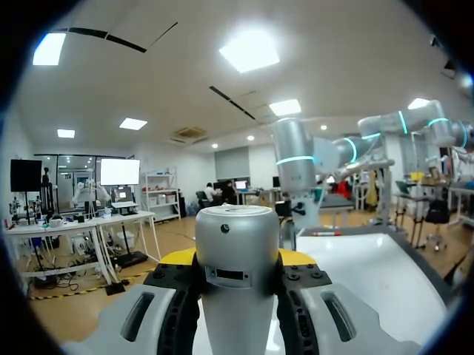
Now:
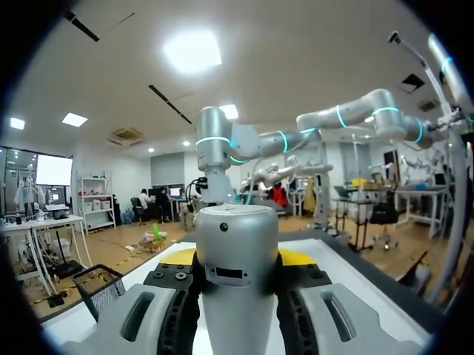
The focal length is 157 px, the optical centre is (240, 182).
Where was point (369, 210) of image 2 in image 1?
[426, 207]
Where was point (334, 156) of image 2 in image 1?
[393, 147]
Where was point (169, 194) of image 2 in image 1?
[235, 187]
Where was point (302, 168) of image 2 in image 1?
[368, 164]
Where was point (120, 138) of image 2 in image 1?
[183, 137]
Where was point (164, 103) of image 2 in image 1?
[226, 101]
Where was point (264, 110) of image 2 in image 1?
[324, 103]
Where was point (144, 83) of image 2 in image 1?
[203, 86]
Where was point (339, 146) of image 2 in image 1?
[398, 136]
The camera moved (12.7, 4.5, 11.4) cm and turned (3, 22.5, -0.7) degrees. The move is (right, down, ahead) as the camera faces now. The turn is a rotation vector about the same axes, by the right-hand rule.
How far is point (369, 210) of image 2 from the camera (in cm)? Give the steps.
Match in image 1: (426, 207)
Lens distortion: too large to triangulate
Estimated depth ≈ 165.8 cm
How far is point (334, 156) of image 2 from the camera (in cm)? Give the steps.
Match in image 1: (393, 147)
Lens distortion: too large to triangulate
Estimated depth ≈ 488.5 cm
